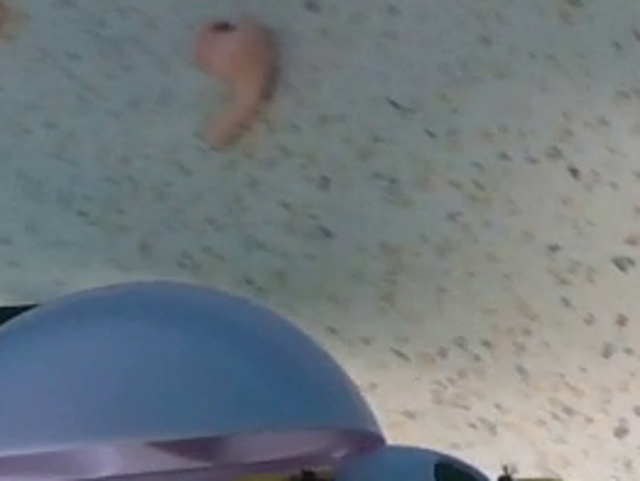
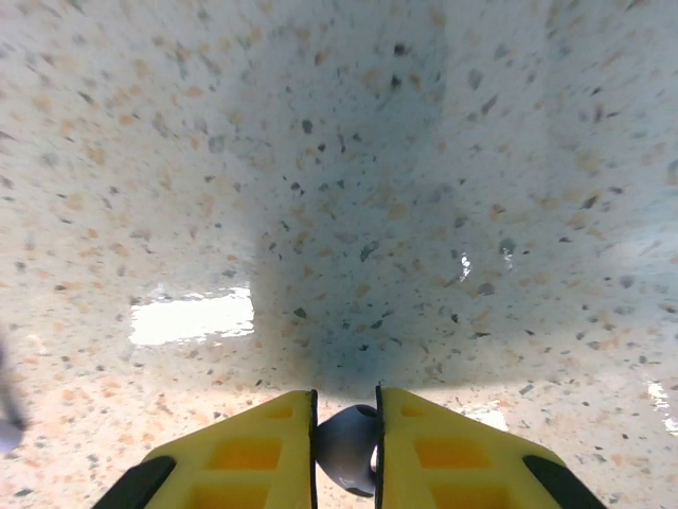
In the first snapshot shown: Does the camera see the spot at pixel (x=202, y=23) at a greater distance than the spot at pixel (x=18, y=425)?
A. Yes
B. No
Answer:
A. Yes
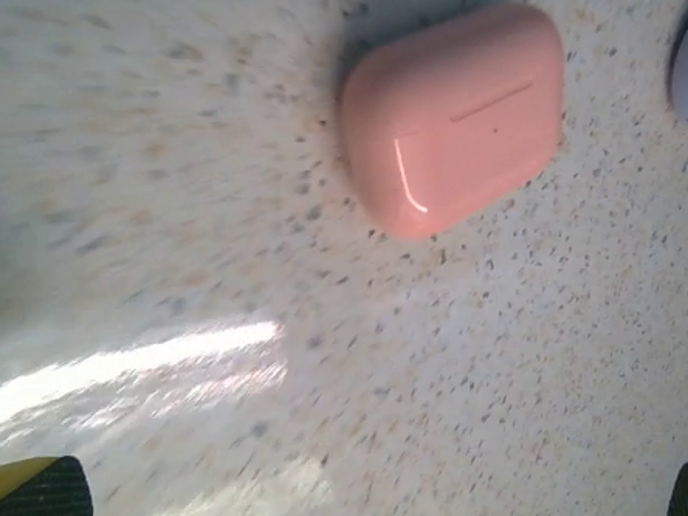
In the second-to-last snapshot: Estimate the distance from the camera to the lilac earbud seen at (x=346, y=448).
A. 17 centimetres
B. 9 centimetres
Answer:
B. 9 centimetres
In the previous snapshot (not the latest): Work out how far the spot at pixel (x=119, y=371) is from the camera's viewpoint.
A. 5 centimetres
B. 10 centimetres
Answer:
B. 10 centimetres
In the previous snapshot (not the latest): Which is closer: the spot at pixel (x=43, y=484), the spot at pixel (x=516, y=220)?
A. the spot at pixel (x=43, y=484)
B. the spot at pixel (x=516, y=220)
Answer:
B. the spot at pixel (x=516, y=220)
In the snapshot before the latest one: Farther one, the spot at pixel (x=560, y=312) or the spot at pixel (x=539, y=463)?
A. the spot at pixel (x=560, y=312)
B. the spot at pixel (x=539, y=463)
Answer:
A. the spot at pixel (x=560, y=312)
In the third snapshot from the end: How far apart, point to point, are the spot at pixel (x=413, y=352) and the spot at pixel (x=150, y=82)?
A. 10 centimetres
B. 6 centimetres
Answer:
A. 10 centimetres
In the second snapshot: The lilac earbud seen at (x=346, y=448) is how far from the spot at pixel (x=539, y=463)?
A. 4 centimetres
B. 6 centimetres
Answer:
A. 4 centimetres
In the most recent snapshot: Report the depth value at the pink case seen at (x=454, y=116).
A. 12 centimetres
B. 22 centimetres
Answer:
A. 12 centimetres
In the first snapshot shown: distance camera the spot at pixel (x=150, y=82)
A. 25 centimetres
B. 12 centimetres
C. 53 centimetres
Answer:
A. 25 centimetres
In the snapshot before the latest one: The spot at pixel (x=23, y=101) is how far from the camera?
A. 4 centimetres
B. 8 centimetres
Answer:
B. 8 centimetres
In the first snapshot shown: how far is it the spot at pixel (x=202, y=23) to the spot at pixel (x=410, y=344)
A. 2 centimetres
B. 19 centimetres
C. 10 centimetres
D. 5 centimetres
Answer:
C. 10 centimetres
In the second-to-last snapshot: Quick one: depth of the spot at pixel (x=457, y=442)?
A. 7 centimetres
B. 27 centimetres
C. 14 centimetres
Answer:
A. 7 centimetres
